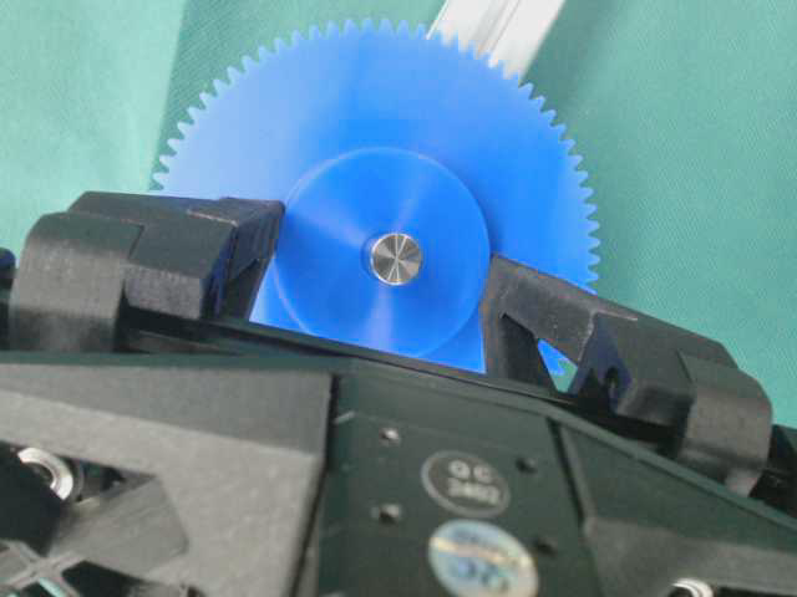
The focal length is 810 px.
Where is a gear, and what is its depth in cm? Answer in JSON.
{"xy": [389, 137], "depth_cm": 17.7}
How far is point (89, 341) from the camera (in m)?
0.115
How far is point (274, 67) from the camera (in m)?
0.173
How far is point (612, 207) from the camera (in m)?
0.269
